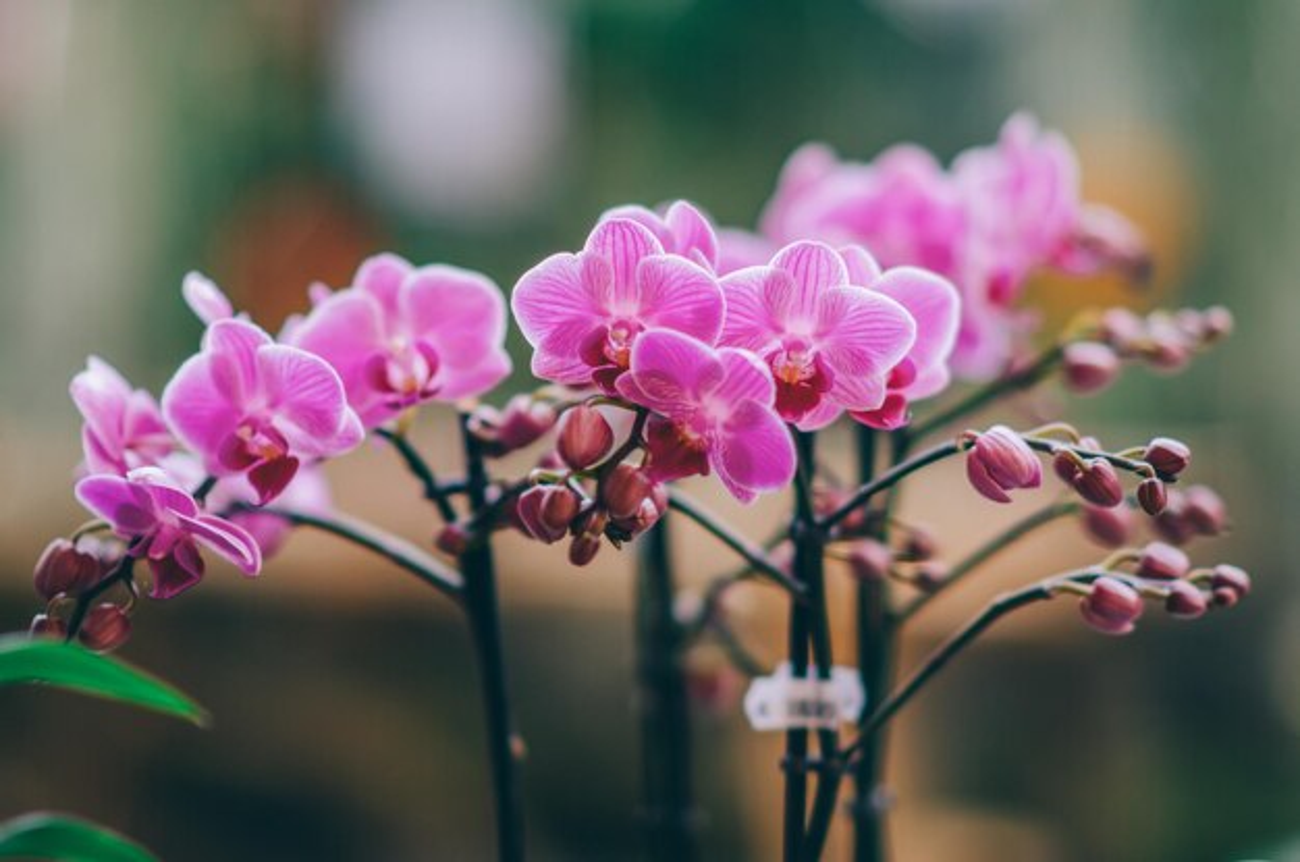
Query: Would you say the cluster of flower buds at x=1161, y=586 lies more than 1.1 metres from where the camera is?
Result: No
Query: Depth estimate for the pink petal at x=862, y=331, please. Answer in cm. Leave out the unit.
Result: 48.8
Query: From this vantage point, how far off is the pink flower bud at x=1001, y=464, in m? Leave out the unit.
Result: 0.482
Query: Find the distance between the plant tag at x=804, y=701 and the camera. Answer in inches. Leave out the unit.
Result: 20.7
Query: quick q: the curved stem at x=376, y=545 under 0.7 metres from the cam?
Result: Yes
